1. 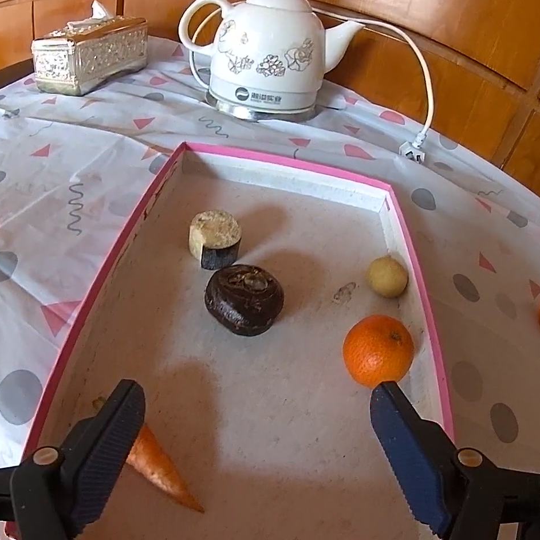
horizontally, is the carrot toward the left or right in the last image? Left
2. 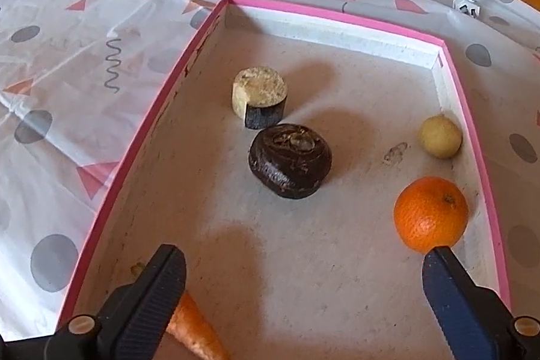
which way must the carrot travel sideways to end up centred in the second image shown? Right
